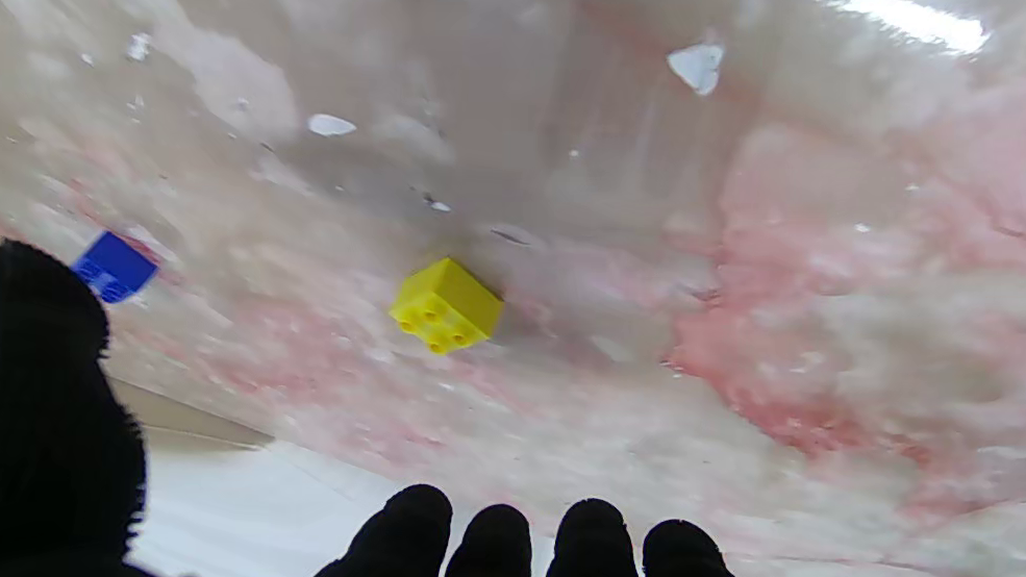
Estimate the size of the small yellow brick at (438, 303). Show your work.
Real span ≈ 4.1 cm
Edge pixels: (406, 279), (485, 338)
Span in pixels = √((485 - 406)² + (338 - 279)²) = 99 px
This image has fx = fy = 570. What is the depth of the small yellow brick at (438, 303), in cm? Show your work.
Depth = focal length · real span / span in pixels = 570 · 4.1 / 99 = 23.6 cm
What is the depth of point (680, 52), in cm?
13.8
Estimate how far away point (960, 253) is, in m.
0.156
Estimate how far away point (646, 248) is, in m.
0.191
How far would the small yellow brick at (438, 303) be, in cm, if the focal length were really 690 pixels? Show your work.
Depth = focal length · real span / span in pixels = 690 · 4.1 / 99 = 28.6 cm
